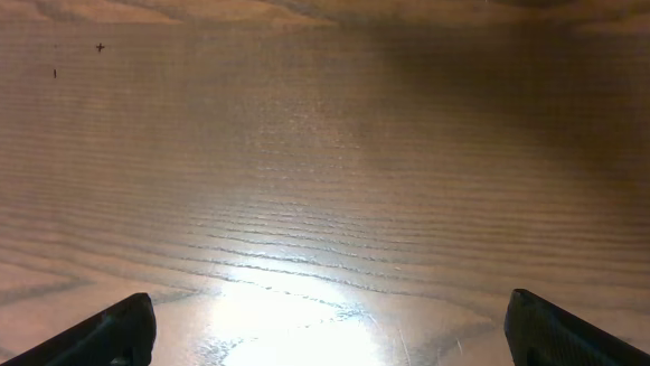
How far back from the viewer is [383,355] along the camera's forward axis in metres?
0.232

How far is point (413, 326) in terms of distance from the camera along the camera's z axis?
0.751 ft

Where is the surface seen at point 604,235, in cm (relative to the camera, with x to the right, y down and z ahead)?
(16.7, 3.1, 21.3)

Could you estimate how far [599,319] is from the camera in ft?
0.708

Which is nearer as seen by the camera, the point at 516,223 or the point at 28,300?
the point at 516,223

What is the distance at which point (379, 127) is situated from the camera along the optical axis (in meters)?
0.226

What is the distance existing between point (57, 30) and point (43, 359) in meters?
0.266

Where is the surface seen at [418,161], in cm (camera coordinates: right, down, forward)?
(5.8, -1.3, 22.4)

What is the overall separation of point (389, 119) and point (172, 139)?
0.468 feet

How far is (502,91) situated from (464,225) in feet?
0.275

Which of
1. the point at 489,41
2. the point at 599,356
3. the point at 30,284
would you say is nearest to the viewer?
the point at 599,356

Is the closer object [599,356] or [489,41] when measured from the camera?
[599,356]

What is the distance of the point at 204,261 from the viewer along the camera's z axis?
243 millimetres

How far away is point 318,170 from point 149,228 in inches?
4.84

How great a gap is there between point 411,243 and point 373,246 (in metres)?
0.024

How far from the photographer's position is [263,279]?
239 mm

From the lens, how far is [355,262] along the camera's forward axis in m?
0.231

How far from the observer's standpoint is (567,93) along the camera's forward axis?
0.212 m

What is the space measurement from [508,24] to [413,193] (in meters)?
0.114

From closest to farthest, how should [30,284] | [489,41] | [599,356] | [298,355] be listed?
[599,356] → [489,41] → [298,355] → [30,284]

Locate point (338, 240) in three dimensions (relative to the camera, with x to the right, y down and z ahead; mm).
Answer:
(9, 36, 232)

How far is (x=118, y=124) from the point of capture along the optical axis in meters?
0.246

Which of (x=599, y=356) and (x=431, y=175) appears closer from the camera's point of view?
(x=599, y=356)
